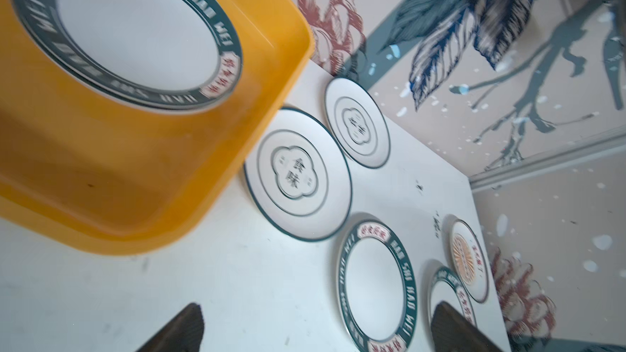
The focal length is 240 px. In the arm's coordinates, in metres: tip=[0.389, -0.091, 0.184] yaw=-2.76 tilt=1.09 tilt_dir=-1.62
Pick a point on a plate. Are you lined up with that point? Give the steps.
Plate: at (356, 121)
Going straight down, the gripper lands at: (192, 312)
Offset right in the picture ≈ 0.233 m
Offset up in the picture ≈ 0.307 m
Picture right, in the arm's axes = (cos(yaw), sin(yaw)) = (cos(-2.76), sin(-2.76)) = (-0.928, -0.372)
Picture up, in the arm's axes = (-sin(yaw), cos(yaw)) = (0.372, -0.928)
Move = offset right * picture right + offset up * picture up = 0.233 * (-0.928, -0.372) + 0.307 * (0.372, -0.928) = (-0.102, -0.372) m
Goal = tip + move = (0.389, -0.091) + (-0.102, -0.372) = (0.287, -0.463) m
Length of the move = sqrt((-0.102)^2 + (-0.372)^2) = 0.386 m
Lined up (within 0.02 m)? 0.386 >= 0.02, so no
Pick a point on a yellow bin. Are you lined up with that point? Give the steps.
Yellow bin: at (110, 156)
Going straight down, the gripper lands at: (192, 312)
Offset right in the picture ≈ -0.092 m
Offset up in the picture ≈ 0.112 m
Picture right, in the arm's axes = (cos(yaw), sin(yaw)) = (cos(-2.76), sin(-2.76)) = (-0.928, -0.372)
Picture up, in the arm's axes = (-sin(yaw), cos(yaw)) = (0.372, -0.928)
Move = offset right * picture right + offset up * picture up = -0.092 * (-0.928, -0.372) + 0.112 * (0.372, -0.928) = (0.127, -0.070) m
Goal = tip + move = (0.389, -0.091) + (0.127, -0.070) = (0.516, -0.161) m
Length of the move = sqrt(0.127^2 + (-0.070)^2) = 0.145 m
Lined up (within 0.02 m)? 0.145 >= 0.02, so no
